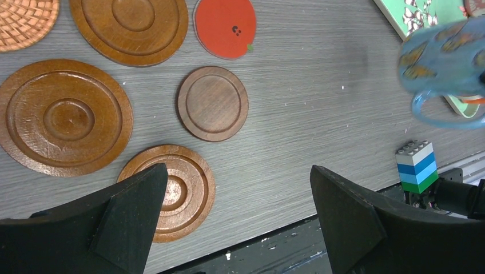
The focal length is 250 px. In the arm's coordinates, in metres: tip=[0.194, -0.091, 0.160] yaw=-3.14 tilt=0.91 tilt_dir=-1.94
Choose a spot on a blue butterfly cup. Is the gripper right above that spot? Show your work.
Blue butterfly cup: at (441, 58)
Going straight down, the gripper lands at: (184, 149)
Gap right in the picture ≈ 0.269 m
Gap up in the picture ≈ 0.106 m
Picture right, in the arm's axes = (cos(yaw), sin(yaw)) = (cos(-3.14), sin(-3.14)) = (-1.000, -0.002)
Picture up, in the arm's axes = (-sin(yaw), cos(yaw)) = (0.002, -1.000)
Move = gap right * picture right + gap up * picture up = 0.269 * (-1.000, -0.002) + 0.106 * (0.002, -1.000) = (-0.269, -0.107) m
Goal = tip + move = (0.194, -0.091) + (-0.269, -0.107) = (-0.075, -0.198) m
Length of the move = sqrt((-0.269)^2 + (-0.107)^2) = 0.289 m
Lined up (within 0.02 m)? 0.289 >= 0.02, so no
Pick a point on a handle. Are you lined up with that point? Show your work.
Handle: at (425, 95)
Going straight down, the gripper lands at: (184, 149)
Gap right in the picture ≈ 0.289 m
Gap up in the picture ≈ 0.068 m
Picture right, in the arm's axes = (cos(yaw), sin(yaw)) = (cos(-3.14), sin(-3.14)) = (-1.000, -0.002)
Picture up, in the arm's axes = (-sin(yaw), cos(yaw)) = (0.002, -1.000)
Move = gap right * picture right + gap up * picture up = 0.289 * (-1.000, -0.002) + 0.068 * (0.002, -1.000) = (-0.289, -0.069) m
Goal = tip + move = (0.194, -0.091) + (-0.289, -0.069) = (-0.095, -0.160) m
Length of the move = sqrt((-0.289)^2 + (-0.069)^2) = 0.297 m
Lined up (within 0.02 m)? 0.297 >= 0.02, so no
